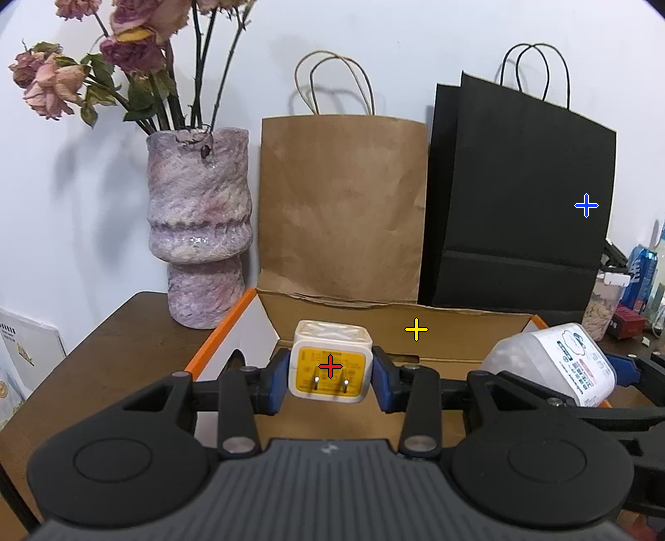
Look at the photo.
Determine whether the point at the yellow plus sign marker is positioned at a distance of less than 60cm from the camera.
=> Yes
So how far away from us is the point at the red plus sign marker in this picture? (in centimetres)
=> Around 13.6cm.
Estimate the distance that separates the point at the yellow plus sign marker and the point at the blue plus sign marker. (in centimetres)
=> roughly 27.8cm
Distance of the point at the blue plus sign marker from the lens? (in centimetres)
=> About 28.6cm.
